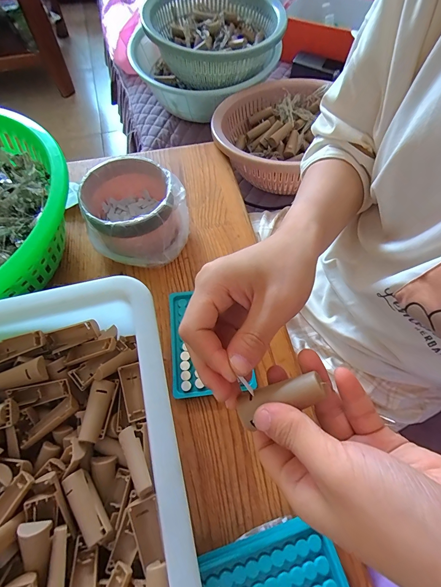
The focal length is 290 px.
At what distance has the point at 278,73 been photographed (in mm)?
740

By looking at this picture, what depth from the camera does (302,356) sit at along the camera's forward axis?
6.84 inches

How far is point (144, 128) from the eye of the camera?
27.76 inches

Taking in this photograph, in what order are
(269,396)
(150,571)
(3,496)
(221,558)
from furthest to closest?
(221,558)
(3,496)
(150,571)
(269,396)

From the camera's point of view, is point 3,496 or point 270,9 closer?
point 3,496

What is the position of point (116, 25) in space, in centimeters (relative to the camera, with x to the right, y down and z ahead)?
(-29.8, -76.9, 83.8)

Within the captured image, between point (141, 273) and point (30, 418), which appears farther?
point (141, 273)

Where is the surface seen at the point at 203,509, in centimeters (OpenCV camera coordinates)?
(-1.7, 21.2, 28.7)

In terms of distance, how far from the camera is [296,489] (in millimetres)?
148

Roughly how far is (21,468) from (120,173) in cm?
34.7

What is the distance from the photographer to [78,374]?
0.892 feet

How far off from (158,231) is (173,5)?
57.0 centimetres

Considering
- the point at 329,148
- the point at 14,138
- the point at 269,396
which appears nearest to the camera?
the point at 269,396

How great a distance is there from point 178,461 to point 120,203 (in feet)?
1.17

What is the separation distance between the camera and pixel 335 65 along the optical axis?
66.9 cm

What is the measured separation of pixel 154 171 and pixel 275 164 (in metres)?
0.19

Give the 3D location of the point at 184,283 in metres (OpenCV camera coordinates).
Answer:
(-0.049, -0.014, 0.401)

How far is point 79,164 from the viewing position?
0.49 metres

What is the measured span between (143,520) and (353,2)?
1.07 metres

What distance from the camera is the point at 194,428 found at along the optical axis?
0.32m

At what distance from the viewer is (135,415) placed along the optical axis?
25.0 cm

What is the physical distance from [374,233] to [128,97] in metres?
0.77

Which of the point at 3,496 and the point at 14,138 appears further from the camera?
the point at 14,138
